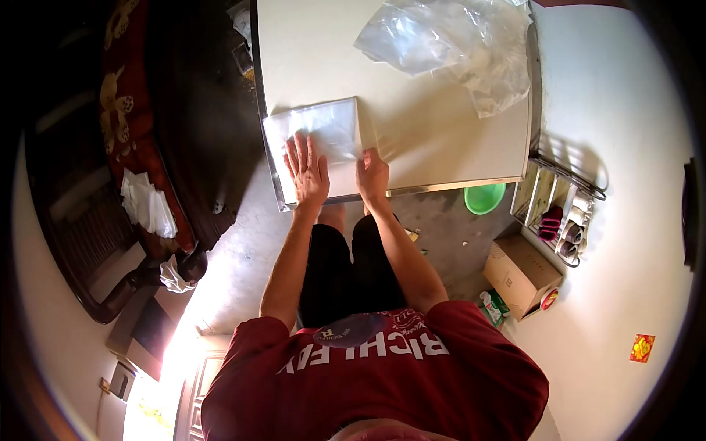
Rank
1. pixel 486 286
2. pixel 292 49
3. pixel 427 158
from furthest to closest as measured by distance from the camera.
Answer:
pixel 486 286
pixel 427 158
pixel 292 49

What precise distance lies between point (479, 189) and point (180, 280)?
1.643 m

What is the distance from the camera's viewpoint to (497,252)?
1398 millimetres

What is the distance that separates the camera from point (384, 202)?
1.532 feet

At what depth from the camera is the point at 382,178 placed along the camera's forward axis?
468mm

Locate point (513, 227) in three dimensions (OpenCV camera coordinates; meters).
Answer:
(1.199, 0.083, 1.379)

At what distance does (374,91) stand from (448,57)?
21.4cm

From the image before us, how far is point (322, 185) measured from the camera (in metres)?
0.492

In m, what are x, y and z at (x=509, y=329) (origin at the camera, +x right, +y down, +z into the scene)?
(1.340, 0.978, 1.406)

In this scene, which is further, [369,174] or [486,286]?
[486,286]

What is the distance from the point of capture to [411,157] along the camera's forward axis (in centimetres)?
55.9

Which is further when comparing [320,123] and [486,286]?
[486,286]

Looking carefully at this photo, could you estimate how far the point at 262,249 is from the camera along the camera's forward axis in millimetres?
1401

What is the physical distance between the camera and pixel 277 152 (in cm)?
50.5

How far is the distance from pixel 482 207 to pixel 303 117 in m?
1.216

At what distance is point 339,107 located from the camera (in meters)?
0.473

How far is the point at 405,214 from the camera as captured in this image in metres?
1.315

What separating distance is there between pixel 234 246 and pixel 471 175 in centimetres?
132.3

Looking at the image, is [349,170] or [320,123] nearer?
[320,123]

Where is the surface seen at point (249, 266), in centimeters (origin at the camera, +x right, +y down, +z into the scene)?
(-72.7, 35.3, 142.8)

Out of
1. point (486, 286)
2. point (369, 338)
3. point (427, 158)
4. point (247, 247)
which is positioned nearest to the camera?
point (369, 338)

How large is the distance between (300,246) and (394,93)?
0.411 m

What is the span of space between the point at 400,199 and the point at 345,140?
781 millimetres
